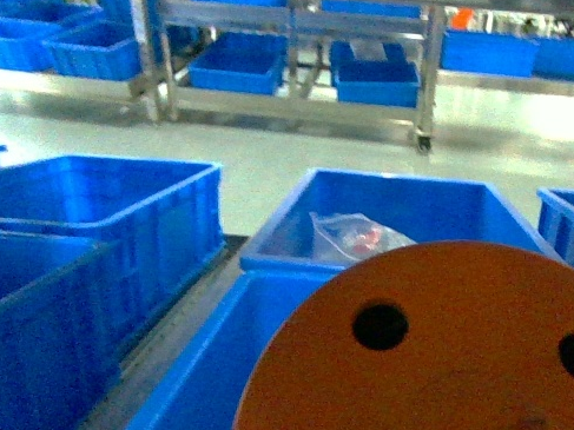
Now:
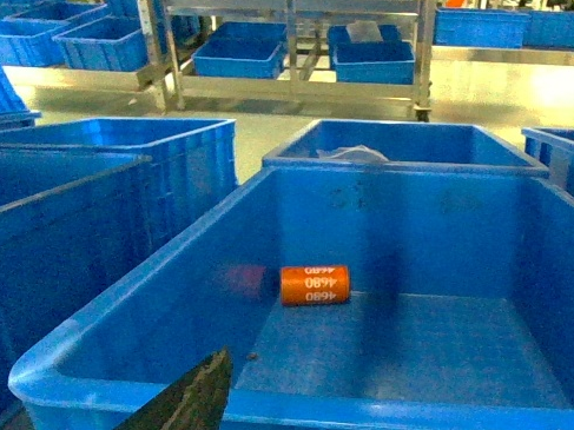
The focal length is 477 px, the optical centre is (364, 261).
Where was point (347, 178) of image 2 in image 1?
hidden
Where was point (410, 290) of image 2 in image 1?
hidden
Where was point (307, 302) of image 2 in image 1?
out of view
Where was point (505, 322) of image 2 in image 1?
out of view
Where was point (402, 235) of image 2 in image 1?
hidden
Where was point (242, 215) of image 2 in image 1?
[201, 373]
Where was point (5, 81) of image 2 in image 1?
out of view
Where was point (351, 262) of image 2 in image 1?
hidden
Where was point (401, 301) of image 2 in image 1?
out of view
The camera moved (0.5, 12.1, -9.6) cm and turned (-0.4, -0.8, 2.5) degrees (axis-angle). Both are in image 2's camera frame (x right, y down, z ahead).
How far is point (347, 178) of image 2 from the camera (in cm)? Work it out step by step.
Match in image 1: hidden, so can't triangulate
Depth by eye ≈ 55.1 cm
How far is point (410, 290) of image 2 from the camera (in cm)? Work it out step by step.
Match in image 1: hidden, so can't triangulate
Depth by eye ≈ 59.6 cm
